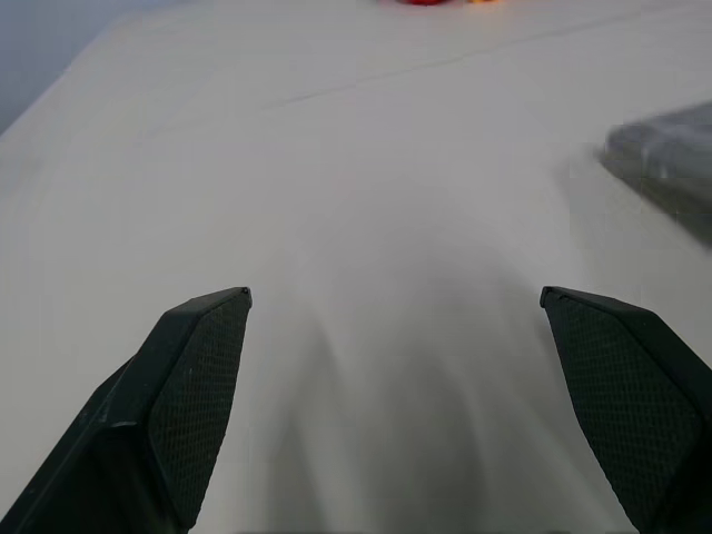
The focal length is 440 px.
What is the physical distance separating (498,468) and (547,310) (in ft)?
0.126

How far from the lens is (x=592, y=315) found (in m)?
0.082

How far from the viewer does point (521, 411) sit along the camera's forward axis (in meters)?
0.109

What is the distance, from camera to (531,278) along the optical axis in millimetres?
138

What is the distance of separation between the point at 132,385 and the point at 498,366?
0.299 ft

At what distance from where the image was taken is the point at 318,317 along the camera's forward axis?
0.144 m

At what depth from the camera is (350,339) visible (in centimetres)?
13.6

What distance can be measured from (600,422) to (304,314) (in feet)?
0.301

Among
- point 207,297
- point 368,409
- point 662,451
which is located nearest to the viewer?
point 662,451

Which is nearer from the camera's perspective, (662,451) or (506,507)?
(662,451)

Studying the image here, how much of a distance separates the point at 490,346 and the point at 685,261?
0.224 feet

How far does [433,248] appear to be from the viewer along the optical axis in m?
0.157

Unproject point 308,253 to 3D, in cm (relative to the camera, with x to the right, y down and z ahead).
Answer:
(-1.8, -0.6, 16.8)

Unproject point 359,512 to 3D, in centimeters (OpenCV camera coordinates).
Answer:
(0.1, 5.6, 10.1)

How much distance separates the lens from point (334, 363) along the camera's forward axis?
0.131 m

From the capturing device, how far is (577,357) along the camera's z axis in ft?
0.285

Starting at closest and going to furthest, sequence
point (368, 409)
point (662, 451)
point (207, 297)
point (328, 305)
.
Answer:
point (662, 451) → point (207, 297) → point (368, 409) → point (328, 305)

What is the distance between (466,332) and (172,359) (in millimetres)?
88

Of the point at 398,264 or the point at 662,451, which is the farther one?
the point at 398,264

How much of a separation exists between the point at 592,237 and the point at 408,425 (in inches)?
3.54

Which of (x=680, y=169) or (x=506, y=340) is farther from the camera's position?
(x=680, y=169)

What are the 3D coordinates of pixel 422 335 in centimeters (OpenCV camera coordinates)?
(2.0, 2.0, 13.2)

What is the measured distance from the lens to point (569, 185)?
16.9 centimetres
